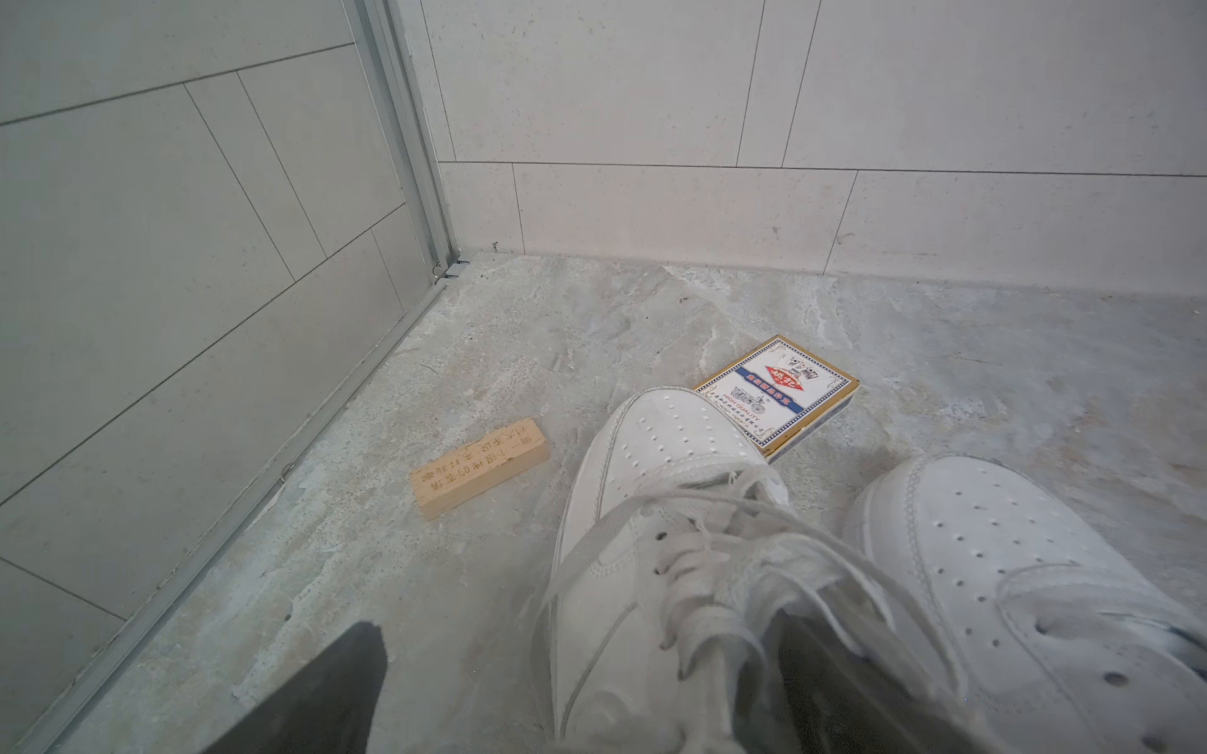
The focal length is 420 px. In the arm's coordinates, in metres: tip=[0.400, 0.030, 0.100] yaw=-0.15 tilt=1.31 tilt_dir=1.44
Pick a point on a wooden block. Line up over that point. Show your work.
Wooden block: pixel (479, 466)
Going straight down, the gripper lands at: (598, 734)
Error right in the picture ≈ -0.062 m
Error up in the picture ≈ 0.109 m
Picture right, in the arm's axes = (cos(yaw), sin(yaw)) = (cos(-0.15), sin(-0.15)) = (0.989, -0.149)
Picture up, in the arm's axes = (-sin(yaw), cos(yaw)) = (0.149, 0.989)
Move = error right · picture right + error up · picture up = -0.062 · (0.989, -0.149) + 0.109 · (0.149, 0.989) = (-0.045, 0.117) m
Goal = tip + move = (0.400, 0.030) + (-0.045, 0.117) = (0.355, 0.147) m
Distance to move = √((-0.045)² + 0.117²) = 0.125 m
Lined up before the move (within 0.02 m)? 0.125 ≥ 0.02, so no
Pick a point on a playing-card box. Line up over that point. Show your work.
Playing-card box: pixel (776, 391)
Going straight down, the gripper lands at: (598, 734)
Error right in the picture ≈ 0.110 m
Error up in the picture ≈ 0.153 m
Picture right, in the arm's axes = (cos(yaw), sin(yaw)) = (cos(-0.15), sin(-0.15)) = (0.989, -0.149)
Picture up, in the arm's axes = (-sin(yaw), cos(yaw)) = (0.149, 0.989)
Move = error right · picture right + error up · picture up = 0.110 · (0.989, -0.149) + 0.153 · (0.149, 0.989) = (0.132, 0.135) m
Goal = tip + move = (0.400, 0.030) + (0.132, 0.135) = (0.532, 0.165) m
Distance to move = √(0.132² + 0.135²) = 0.189 m
Lined up before the move (within 0.02 m)? 0.189 ≥ 0.02, so no
